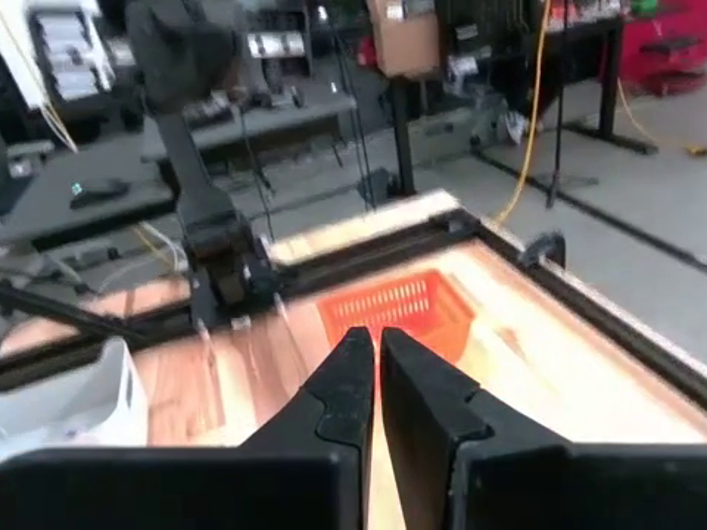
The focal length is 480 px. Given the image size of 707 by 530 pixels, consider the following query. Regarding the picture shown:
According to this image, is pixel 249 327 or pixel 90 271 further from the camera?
pixel 90 271

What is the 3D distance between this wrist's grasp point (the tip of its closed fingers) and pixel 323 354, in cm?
46.8

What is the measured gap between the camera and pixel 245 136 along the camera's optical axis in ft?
3.153

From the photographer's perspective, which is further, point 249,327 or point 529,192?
point 529,192

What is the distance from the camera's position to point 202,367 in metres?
0.581

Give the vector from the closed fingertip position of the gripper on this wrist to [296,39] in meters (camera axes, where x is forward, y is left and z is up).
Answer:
(0.246, 0.049, 0.188)

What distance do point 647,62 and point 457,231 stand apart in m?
3.702

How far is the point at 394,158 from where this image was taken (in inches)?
130.74

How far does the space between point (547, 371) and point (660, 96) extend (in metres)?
3.941

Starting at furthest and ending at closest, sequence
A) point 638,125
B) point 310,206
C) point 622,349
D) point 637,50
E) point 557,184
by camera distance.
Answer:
point 637,50
point 638,125
point 310,206
point 557,184
point 622,349

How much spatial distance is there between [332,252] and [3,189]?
7.989 ft

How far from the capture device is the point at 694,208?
2.275 meters

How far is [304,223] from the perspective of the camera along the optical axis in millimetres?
2744

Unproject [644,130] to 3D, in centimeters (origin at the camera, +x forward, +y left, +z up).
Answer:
(309.8, -185.3, 86.1)

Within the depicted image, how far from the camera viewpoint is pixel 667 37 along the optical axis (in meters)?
3.382

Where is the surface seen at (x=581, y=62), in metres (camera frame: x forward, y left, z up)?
(3.564, -1.675, 1.495)

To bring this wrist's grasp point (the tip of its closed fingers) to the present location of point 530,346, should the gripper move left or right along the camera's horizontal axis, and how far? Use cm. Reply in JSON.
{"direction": "right", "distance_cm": 18.5}

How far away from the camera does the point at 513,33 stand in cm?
218.3

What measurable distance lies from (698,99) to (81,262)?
13.935ft

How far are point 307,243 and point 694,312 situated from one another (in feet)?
5.197

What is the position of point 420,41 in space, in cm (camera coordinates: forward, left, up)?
(216.7, -30.1, 101.2)

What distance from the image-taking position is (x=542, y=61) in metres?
2.421

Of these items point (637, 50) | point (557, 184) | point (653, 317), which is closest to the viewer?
point (653, 317)

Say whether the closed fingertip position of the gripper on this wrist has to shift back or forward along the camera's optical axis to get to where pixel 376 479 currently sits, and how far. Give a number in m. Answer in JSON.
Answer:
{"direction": "forward", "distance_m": 0.309}

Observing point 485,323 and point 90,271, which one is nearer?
point 485,323

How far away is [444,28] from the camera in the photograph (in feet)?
6.892

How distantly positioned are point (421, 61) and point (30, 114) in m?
2.290
